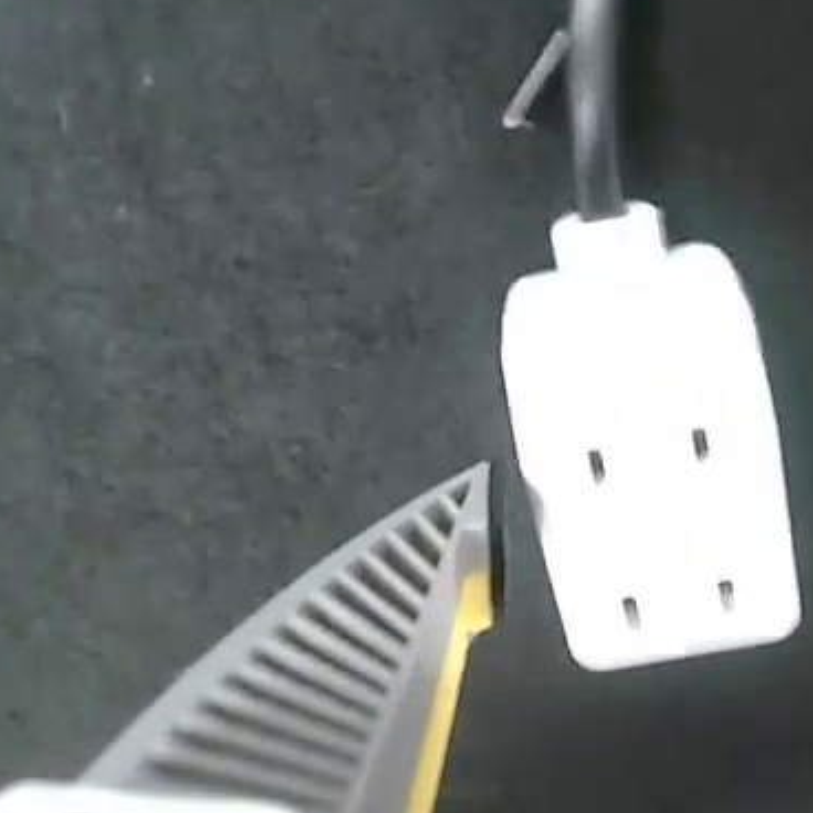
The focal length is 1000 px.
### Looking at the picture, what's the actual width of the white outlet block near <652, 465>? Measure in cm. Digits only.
2.8

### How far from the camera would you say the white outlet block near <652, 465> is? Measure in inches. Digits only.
4.3

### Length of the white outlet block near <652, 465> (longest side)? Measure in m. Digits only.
0.050

